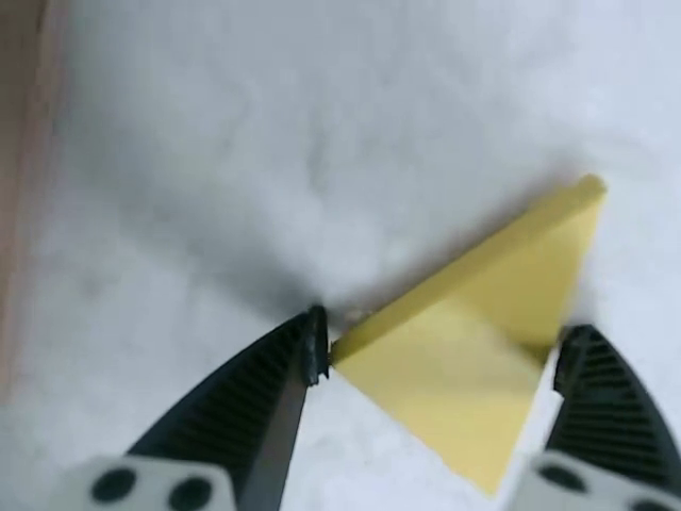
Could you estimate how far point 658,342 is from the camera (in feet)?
0.370

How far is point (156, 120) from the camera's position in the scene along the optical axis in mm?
98

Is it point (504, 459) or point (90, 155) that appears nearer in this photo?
point (90, 155)

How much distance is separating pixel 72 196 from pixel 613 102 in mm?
114

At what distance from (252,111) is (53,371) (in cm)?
10.1

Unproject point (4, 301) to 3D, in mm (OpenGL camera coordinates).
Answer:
(-86, -11, -120)

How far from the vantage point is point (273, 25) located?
0.286ft

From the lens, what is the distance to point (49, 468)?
0.545ft

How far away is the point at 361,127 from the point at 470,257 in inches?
1.46

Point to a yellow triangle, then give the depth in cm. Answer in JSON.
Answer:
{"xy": [479, 351], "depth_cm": 11.5}

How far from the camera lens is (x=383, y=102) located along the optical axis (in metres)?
0.092

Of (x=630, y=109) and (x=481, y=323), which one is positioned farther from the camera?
(x=481, y=323)

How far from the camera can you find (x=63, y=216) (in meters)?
0.112

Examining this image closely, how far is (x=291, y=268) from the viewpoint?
113mm

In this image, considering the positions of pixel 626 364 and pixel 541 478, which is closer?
pixel 541 478

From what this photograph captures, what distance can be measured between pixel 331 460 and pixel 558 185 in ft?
0.339

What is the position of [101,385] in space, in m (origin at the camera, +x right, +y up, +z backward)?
(-0.073, -0.038, -0.141)

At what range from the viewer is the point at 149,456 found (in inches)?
3.17
